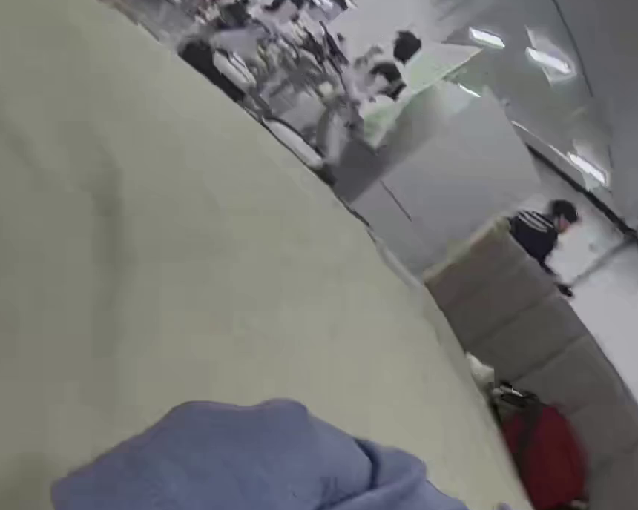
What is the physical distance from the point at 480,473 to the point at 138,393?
537 millimetres

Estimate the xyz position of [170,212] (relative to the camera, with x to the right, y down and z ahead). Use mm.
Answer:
(-97, -31, 271)

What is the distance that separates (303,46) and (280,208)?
3381 mm

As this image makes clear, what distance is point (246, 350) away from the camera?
227 millimetres

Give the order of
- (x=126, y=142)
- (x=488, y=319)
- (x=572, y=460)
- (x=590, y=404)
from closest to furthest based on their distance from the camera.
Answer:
(x=126, y=142) < (x=572, y=460) < (x=590, y=404) < (x=488, y=319)

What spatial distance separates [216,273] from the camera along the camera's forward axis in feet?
0.86

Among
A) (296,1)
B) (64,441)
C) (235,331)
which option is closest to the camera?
(64,441)

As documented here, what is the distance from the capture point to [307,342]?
306 mm

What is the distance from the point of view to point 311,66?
363.9cm

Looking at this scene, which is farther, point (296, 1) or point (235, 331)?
point (296, 1)

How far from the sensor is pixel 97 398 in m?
0.12

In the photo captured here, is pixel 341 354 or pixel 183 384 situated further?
pixel 341 354

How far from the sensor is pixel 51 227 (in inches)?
6.47

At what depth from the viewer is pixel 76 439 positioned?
10.7 centimetres

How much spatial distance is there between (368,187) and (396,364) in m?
3.06

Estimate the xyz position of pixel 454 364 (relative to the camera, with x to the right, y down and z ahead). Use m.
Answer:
(0.307, 0.228, 0.899)

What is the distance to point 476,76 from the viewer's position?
7079mm

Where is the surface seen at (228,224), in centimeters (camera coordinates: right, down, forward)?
(-7.3, -2.6, 34.0)

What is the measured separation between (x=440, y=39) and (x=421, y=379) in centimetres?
631.4

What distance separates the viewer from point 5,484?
7.9 centimetres

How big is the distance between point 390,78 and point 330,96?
1.580 feet

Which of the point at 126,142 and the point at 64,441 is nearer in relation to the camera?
the point at 64,441

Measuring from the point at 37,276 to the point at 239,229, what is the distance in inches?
8.70
